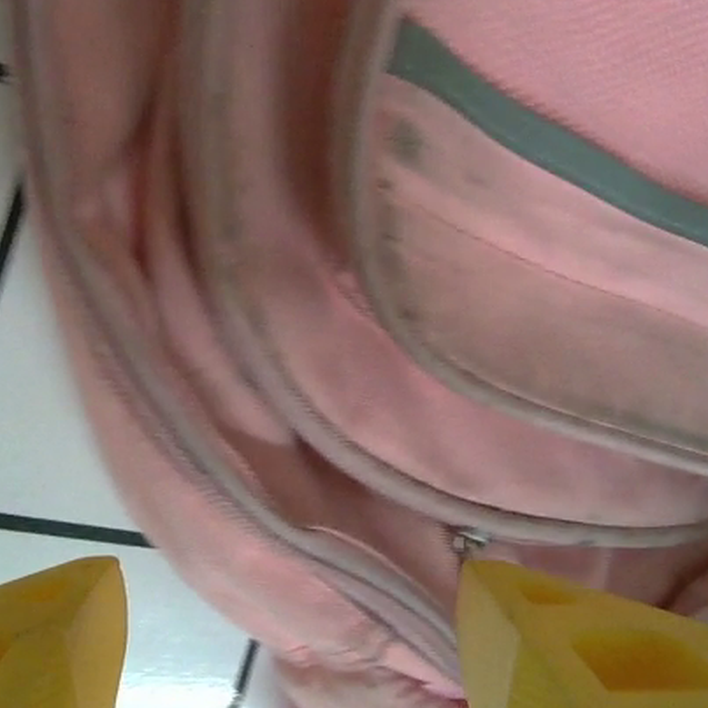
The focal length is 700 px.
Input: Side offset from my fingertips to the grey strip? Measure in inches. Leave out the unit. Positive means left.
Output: -1.0
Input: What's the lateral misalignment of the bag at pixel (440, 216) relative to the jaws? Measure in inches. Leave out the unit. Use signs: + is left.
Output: -1.2
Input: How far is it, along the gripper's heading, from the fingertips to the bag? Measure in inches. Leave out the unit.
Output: 2.4
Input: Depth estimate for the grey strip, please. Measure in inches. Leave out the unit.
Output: 4.9
